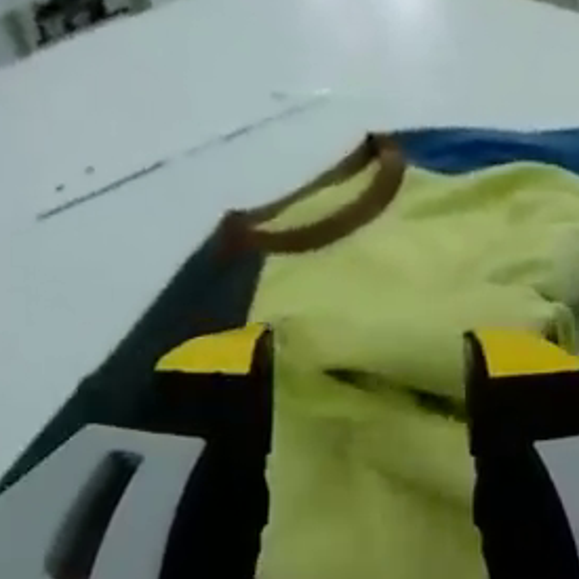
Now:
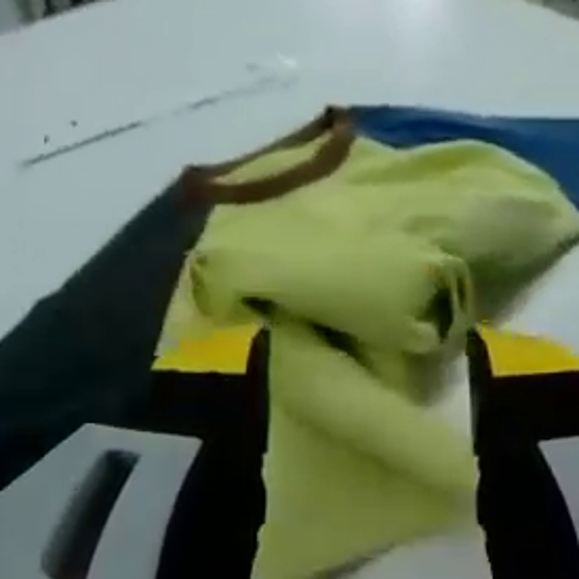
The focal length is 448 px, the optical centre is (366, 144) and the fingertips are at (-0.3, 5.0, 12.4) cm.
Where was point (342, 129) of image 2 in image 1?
[390, 158]
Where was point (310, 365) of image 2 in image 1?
[414, 432]
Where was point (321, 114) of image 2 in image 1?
[362, 143]
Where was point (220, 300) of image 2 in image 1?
[303, 376]
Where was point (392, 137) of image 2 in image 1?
[441, 163]
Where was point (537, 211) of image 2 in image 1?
out of view
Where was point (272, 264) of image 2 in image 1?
[349, 326]
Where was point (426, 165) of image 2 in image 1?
[485, 192]
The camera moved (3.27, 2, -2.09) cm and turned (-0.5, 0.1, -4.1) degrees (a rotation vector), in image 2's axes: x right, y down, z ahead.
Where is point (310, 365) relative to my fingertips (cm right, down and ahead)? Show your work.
Match in image 1: (414, 432)
Lens distortion: too large to triangulate
Depth ≈ 16.6 cm
Right of the camera ≈ -2.3 cm
Down from the camera ≈ 9.0 cm
From the fingertips = (right, down, depth) - fingertips = (-2.3, 9.0, 16.6) - (-0.3, 5.0, 12.4) = (-2.0, 4.0, 4.2) cm
Between the fingers? no
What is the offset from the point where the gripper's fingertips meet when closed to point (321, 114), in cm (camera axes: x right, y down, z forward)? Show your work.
Match in image 1: (362, 143)
Lens distortion: small
With the camera's turn undone = (362, 143) rotated by (0.5, -0.1, 4.1) degrees = (361, 139)
Parallax in x = 361 - 321 = 40 px
Pixels from centre = 361 - 366 = -5 px
Depth = (focal length * move right - pixels from centre * move ahead) / parallax = (448 * 3.27 - (-5) * (-2.09)) / 40 = (1464.96 - 10.45) / 40 = 1454.51 / 40 = 36.4 cm
Right of the camera = (x - centre x) * depth / focal length = (321 - 366) * 36.4 / 448 = -3.7 cm
Down from the camera = (y - centre y) * depth / focal length = (114 - 144) * 36.4 / 448 = -2.4 cm
From the fingertips = (right, down, depth) - fingertips = (-3.7, -2.4, 36.4) - (-0.3, 5.0, 12.4) = (-3.4, -7.4, 24.0) cm
Between the fingers? no
